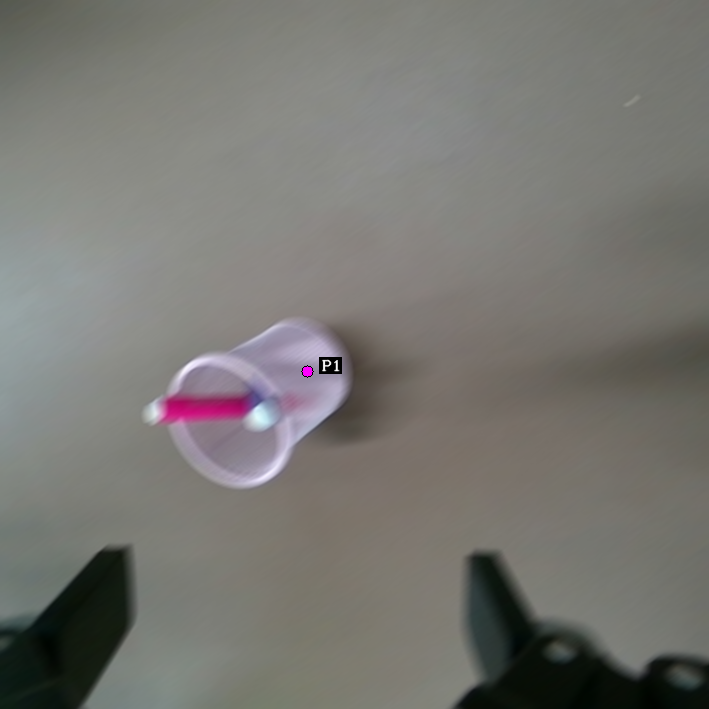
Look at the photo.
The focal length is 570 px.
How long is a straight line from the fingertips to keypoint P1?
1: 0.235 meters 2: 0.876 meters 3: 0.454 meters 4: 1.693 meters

1

